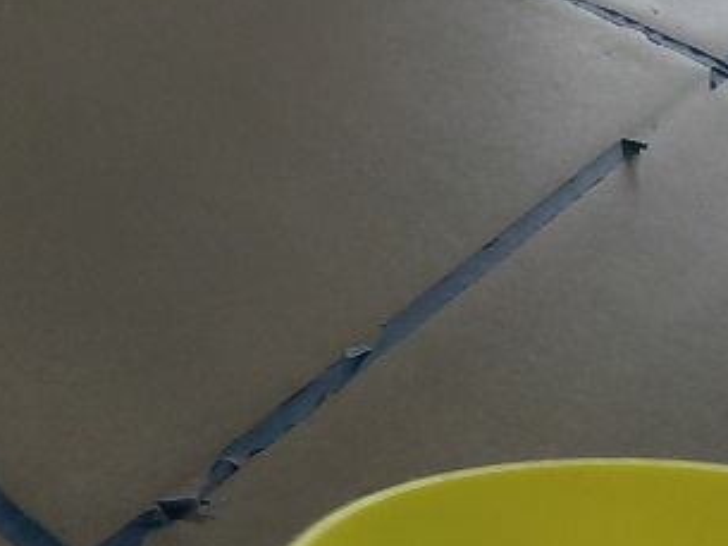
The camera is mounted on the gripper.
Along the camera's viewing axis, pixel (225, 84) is 0.535m out.
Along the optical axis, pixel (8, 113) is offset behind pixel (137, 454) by 0.137m.
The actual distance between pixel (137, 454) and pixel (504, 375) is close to 0.130m.
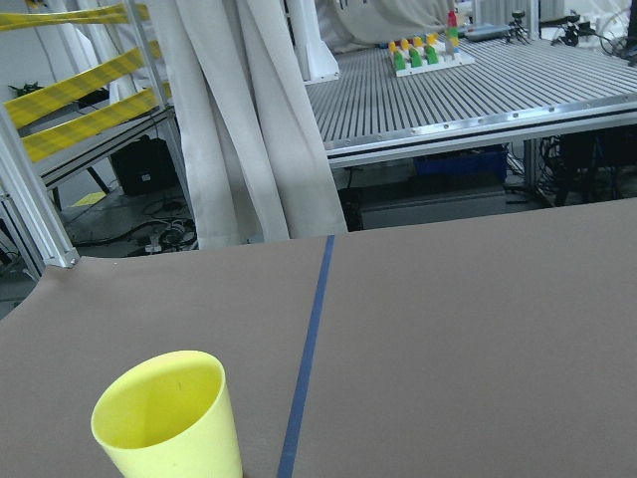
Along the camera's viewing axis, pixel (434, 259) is 0.511m out.
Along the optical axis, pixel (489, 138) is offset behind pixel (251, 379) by 0.690m.
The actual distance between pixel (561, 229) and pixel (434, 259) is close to 0.148m.
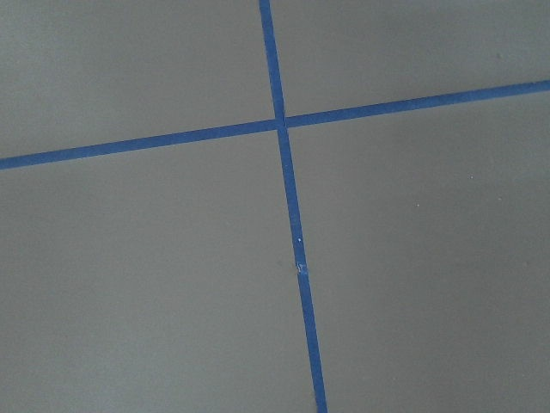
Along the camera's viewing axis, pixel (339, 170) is 0.367m out.
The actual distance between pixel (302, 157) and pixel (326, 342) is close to 0.173m.
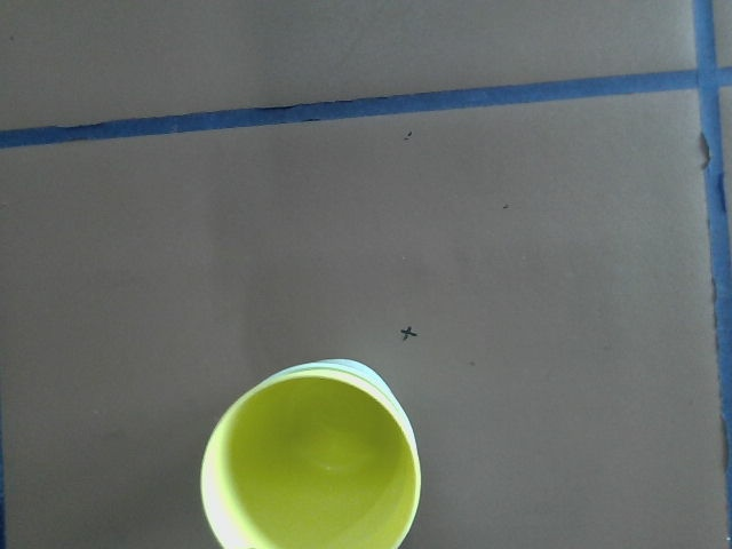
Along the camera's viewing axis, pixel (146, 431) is 0.291m out.
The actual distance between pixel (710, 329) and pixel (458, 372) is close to 0.133m.
